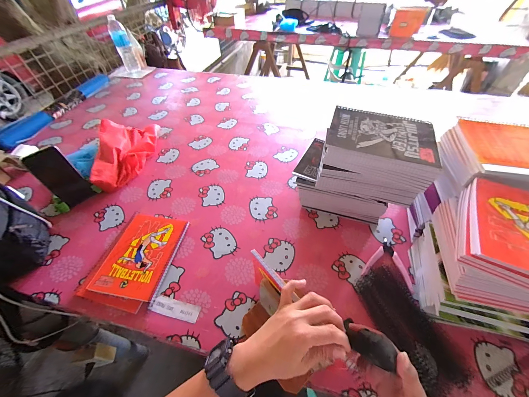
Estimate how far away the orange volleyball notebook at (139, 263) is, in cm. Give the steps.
Endpoints: (173, 218), (106, 305)
Physical size ≈ 25.6 cm
Size in pixels = sqrt((173 - 106)^2 + (305 - 218)^2) = 110 px
Focal length ≈ 220 px
Distance from the camera = focal length * physical size / size in pixels = 220 * 25.6 / 110 = 51.2 cm
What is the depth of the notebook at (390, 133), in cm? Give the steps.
Endpoints: (330, 124), (437, 146)
Physical size ≈ 21.8 cm
Size in pixels = sqrt((437 - 330)^2 + (146 - 124)^2) = 109 px
Distance from the camera = focal length * physical size / size in pixels = 220 * 21.8 / 109 = 44.0 cm
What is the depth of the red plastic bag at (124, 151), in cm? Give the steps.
Endpoints: (123, 125), (110, 192)
Physical size ≈ 23.1 cm
Size in pixels = sqrt((123 - 110)^2 + (192 - 125)^2) = 68 px
Distance from the camera = focal length * physical size / size in pixels = 220 * 23.1 / 68 = 74.7 cm
